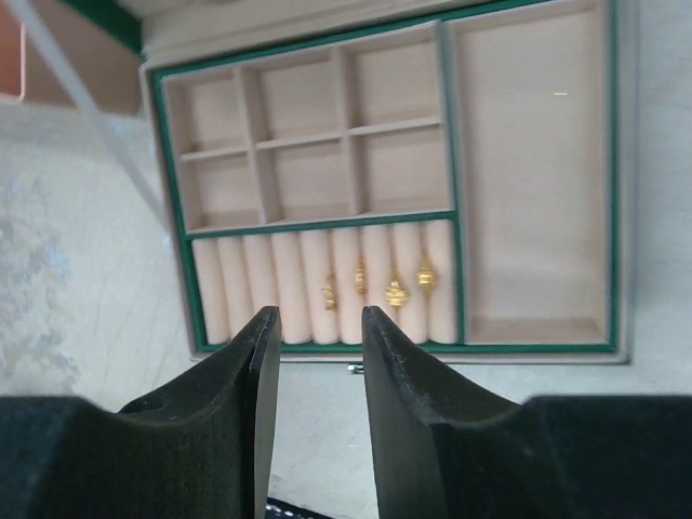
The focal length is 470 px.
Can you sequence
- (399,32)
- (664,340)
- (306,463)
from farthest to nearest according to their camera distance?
(306,463)
(664,340)
(399,32)

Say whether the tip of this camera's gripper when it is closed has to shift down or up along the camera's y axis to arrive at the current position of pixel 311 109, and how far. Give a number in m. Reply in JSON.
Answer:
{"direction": "up", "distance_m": 0.094}

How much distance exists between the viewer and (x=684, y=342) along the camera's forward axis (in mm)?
260

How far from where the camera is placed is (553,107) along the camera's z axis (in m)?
0.216

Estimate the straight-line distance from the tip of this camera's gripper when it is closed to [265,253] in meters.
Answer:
0.109

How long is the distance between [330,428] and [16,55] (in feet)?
1.037

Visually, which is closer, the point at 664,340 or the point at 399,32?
the point at 399,32

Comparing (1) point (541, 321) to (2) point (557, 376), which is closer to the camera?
(1) point (541, 321)

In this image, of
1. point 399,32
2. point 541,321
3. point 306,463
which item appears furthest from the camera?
point 306,463

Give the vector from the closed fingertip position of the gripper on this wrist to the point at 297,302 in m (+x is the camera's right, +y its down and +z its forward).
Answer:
(-0.018, 0.005, 0.102)

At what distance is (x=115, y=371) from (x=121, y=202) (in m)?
0.136

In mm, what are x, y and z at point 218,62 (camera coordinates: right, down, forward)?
(-65, -100, 236)

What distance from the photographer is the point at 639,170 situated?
0.249 m

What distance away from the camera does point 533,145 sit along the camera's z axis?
0.727 ft

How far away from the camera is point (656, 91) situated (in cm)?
24.1

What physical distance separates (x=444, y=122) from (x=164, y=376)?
275mm

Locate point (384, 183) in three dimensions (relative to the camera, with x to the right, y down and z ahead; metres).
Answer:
(0.019, -0.038, 0.239)

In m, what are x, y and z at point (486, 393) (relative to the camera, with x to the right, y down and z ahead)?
(0.024, 0.023, 0.081)

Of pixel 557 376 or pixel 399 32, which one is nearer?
pixel 399 32

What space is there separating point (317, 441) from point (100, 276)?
0.671ft

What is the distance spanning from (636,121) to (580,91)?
0.058 metres

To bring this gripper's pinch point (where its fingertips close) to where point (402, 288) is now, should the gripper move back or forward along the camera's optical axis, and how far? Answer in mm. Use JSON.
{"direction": "forward", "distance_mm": 85}

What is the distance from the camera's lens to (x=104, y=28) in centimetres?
21.9

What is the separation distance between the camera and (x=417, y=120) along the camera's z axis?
21.9 cm

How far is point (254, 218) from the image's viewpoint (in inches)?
10.09

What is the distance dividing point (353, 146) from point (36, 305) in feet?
1.008

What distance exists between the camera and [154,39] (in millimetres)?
237
